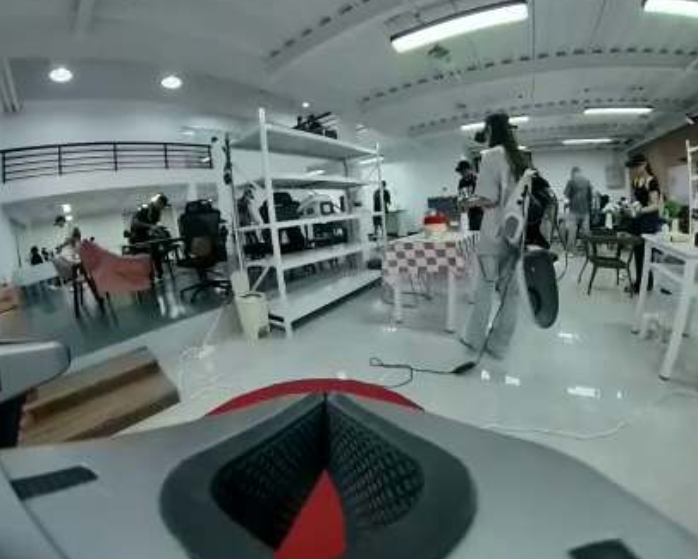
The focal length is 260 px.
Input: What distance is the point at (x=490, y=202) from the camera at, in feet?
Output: 4.7 ft
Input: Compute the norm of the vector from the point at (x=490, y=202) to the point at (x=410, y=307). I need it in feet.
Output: 4.8 ft
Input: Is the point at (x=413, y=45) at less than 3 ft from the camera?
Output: No
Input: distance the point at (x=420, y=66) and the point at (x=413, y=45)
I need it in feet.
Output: 3.8 ft
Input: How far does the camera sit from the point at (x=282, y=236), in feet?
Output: 10.2 ft
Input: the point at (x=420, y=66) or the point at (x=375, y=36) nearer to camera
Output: The point at (x=375, y=36)
